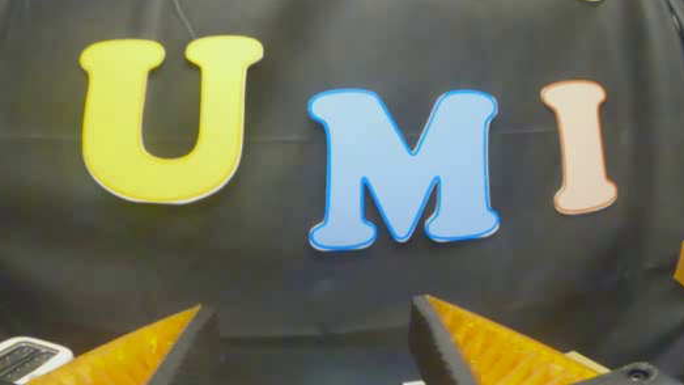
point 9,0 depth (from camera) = 60 centimetres
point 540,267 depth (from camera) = 79 centimetres
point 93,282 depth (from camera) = 67 centimetres
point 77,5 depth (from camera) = 65 centimetres
